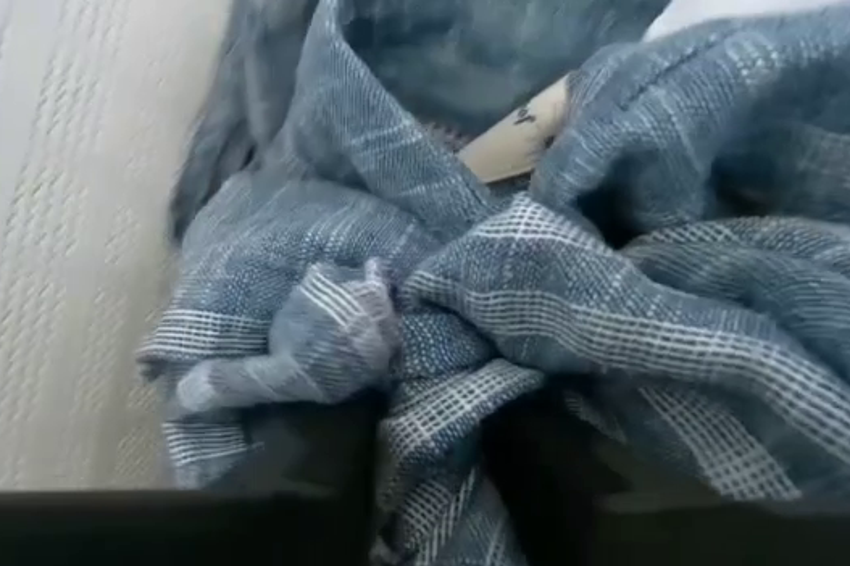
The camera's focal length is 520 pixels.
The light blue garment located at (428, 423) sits 3.0 centimeters from the gripper's fingertips.
